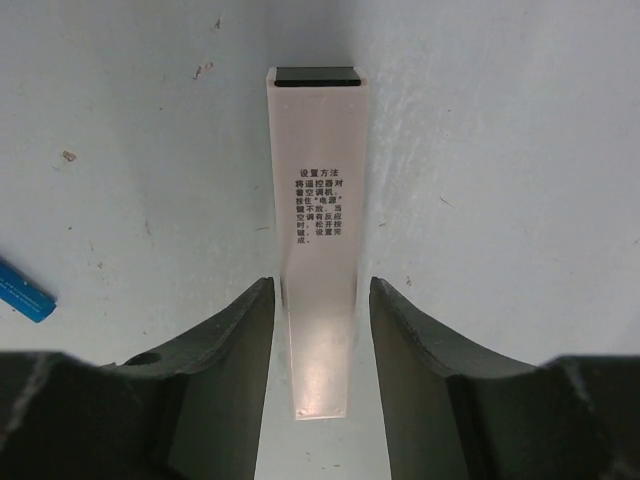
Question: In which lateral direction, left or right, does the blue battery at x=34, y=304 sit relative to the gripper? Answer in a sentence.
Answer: With the gripper as reference, the blue battery at x=34, y=304 sits to the left.

